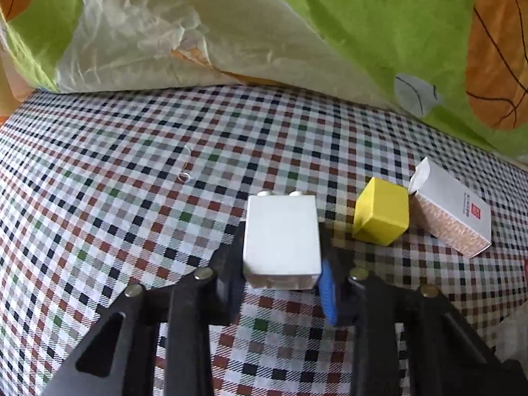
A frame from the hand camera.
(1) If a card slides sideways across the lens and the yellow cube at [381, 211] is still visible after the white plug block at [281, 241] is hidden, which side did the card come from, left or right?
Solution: left
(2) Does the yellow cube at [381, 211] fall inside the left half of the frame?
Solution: no
